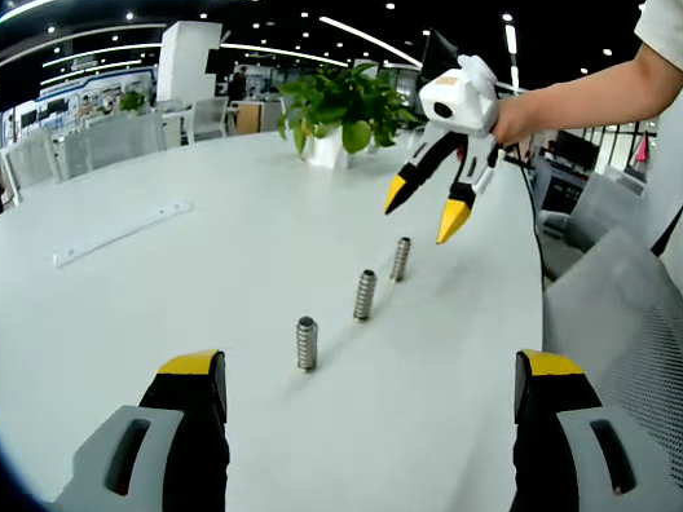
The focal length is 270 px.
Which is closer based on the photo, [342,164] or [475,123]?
[475,123]

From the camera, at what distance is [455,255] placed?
40.3cm

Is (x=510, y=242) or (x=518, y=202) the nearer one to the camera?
(x=510, y=242)

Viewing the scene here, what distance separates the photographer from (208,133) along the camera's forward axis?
2609mm

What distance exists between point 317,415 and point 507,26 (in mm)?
5144

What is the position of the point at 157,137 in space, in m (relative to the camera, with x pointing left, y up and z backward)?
(0.734, 0.441, -0.820)

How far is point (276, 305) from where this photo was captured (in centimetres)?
28.1

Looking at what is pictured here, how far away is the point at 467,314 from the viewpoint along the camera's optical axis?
291mm

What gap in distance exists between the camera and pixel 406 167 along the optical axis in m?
0.30

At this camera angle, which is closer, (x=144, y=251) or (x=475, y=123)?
(x=475, y=123)

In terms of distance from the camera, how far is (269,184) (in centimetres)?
57.8

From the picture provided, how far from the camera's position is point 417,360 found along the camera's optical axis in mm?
237

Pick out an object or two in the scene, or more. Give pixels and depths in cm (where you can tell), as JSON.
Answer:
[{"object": "mesh chair", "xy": [638, 325]}, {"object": "springs", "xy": [364, 294], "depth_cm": 25.3}]

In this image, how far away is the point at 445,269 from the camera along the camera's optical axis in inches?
14.53

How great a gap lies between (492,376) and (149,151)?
1.17m

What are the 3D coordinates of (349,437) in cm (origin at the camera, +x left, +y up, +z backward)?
(-0.3, -13.5, -17.1)

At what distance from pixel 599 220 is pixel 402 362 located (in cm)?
168.3

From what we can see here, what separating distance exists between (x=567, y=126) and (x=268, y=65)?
6.84 m
